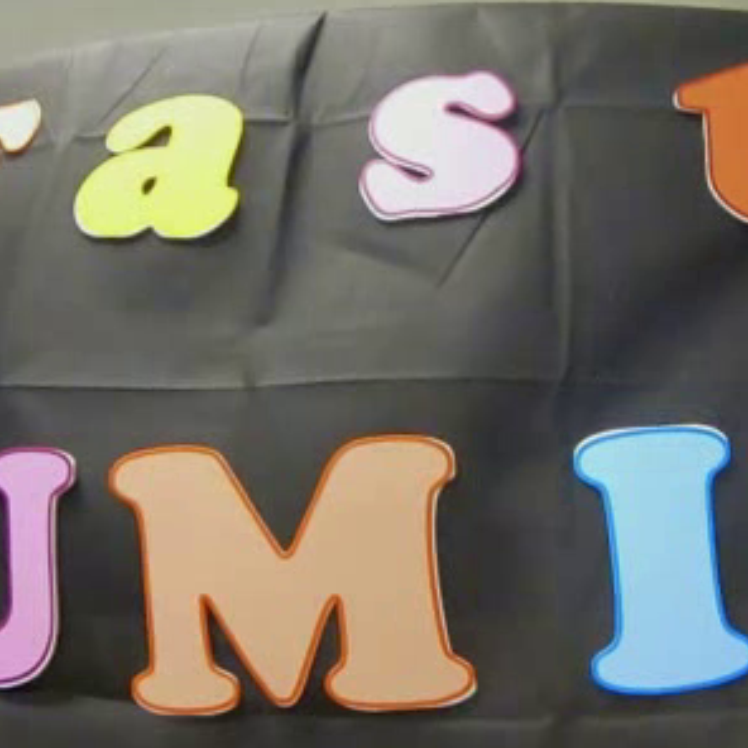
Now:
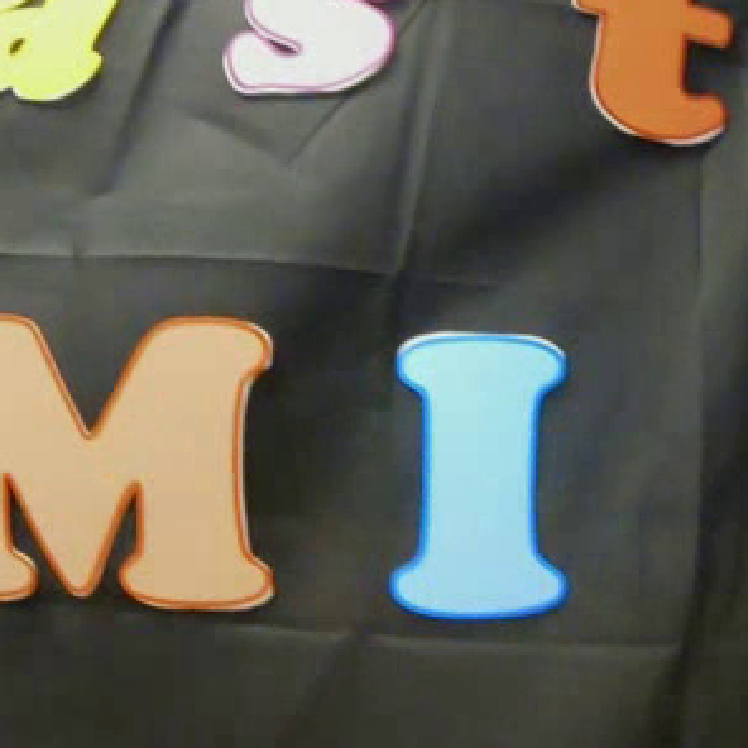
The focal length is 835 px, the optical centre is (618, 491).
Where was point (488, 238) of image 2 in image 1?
[641, 336]
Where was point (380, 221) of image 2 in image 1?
[538, 331]
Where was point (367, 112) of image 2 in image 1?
[508, 229]
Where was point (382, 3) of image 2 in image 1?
[500, 122]
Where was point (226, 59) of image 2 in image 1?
[361, 187]
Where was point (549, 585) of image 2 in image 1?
[741, 652]
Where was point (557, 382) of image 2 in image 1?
[724, 464]
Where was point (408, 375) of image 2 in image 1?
[585, 472]
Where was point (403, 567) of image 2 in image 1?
[601, 651]
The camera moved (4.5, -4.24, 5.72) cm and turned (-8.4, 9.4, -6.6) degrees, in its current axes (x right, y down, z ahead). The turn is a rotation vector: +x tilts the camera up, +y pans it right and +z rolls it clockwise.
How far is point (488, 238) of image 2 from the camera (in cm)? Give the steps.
Same point in image 1: (641, 336)
Lens distortion: too large to triangulate
Depth ≈ 89.2 cm
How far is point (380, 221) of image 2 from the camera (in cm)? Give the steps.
Same point in image 1: (538, 331)
Lens distortion: too large to triangulate
Depth ≈ 83.5 cm
